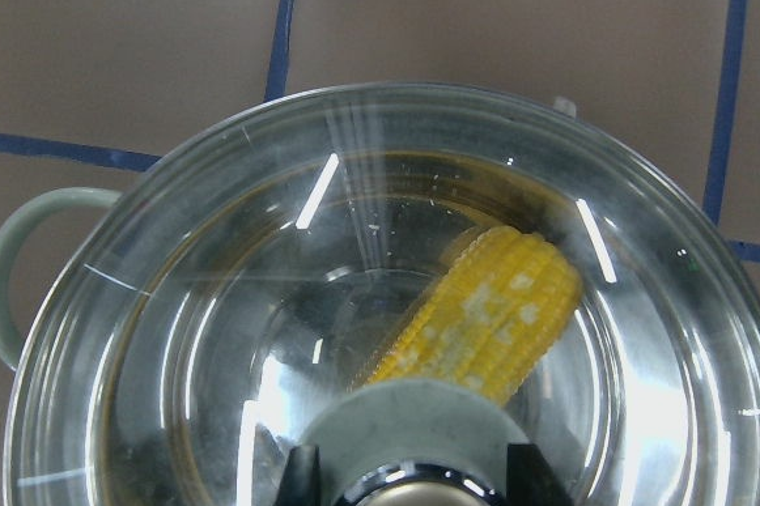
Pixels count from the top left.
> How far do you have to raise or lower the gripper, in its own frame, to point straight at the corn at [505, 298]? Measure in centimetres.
up: 3.5
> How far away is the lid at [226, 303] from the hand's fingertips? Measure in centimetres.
12.8
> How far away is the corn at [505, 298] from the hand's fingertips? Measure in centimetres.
9.1
